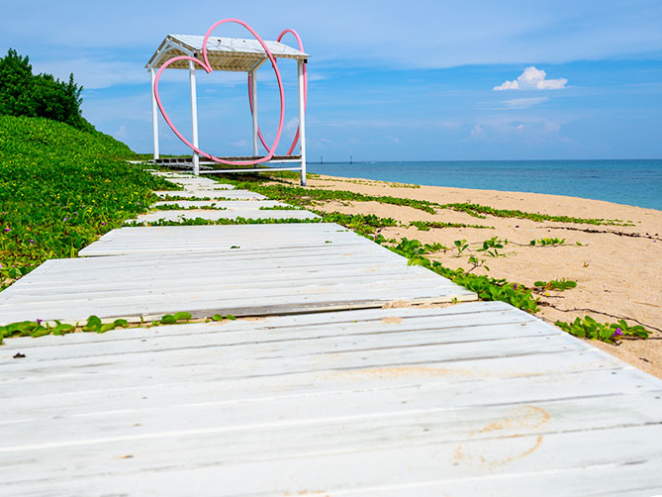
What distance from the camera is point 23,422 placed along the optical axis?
5.38 feet

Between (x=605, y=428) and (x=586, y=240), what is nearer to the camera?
(x=605, y=428)

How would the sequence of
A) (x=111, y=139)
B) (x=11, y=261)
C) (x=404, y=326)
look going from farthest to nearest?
1. (x=111, y=139)
2. (x=11, y=261)
3. (x=404, y=326)

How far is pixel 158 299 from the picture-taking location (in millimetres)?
2942

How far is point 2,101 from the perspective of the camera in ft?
84.3

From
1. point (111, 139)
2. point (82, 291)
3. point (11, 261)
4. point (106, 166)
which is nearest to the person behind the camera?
point (82, 291)

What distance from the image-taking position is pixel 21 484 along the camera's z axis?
4.38ft

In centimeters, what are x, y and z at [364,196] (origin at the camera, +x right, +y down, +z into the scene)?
(73, -112, 1216)

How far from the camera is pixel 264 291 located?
3085 mm

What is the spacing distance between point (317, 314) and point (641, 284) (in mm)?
3021

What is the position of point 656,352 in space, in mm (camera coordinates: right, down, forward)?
(1679, 538, 2884)

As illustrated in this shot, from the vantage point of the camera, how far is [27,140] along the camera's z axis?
58.5ft

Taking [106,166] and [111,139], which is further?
[111,139]

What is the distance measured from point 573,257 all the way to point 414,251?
5.94ft

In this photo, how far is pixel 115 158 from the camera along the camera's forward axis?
17774 millimetres

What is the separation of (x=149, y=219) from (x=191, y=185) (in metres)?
5.53

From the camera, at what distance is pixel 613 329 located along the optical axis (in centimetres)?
302

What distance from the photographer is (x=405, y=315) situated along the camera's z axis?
271 centimetres

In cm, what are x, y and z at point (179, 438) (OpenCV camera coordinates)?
(-41, 52, 153)

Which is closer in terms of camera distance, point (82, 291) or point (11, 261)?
point (82, 291)

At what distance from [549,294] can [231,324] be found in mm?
2435

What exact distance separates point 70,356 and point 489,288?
2.10m

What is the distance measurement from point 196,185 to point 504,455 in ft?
36.2
